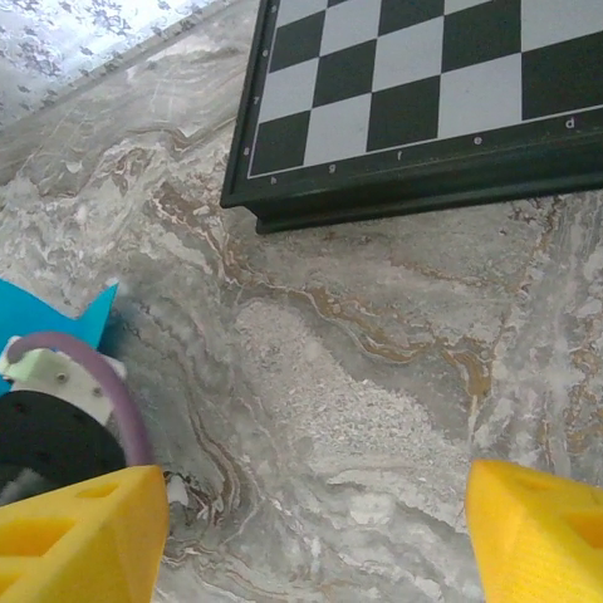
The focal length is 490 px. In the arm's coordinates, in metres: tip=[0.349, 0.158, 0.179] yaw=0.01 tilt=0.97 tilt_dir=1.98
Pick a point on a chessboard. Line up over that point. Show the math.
Chessboard: at (474, 89)
Going straight down, the gripper lands at: (496, 503)
Gap right in the picture ≈ 0.031 m (measured parallel to the ground, though from here the point appears left of the landing spot)
Gap up in the picture ≈ 0.191 m
Picture right, in the arm's axes = (cos(yaw), sin(yaw)) = (cos(0.01), sin(0.01)) = (1.000, 0.010)
Picture up, in the arm's axes = (-sin(yaw), cos(yaw)) = (-0.010, 1.000)
Move = gap right × picture right + gap up × picture up = 0.031 × (1.000, 0.010) + 0.191 × (-0.010, 1.000) = (0.029, 0.191) m
Goal = tip + move = (0.349, 0.158) + (0.029, 0.191) = (0.378, 0.349) m
Distance to move = √(0.029² + 0.191²) = 0.193 m
Lined up before moving (within 0.02 m)? 0.193 ≥ 0.02, so no
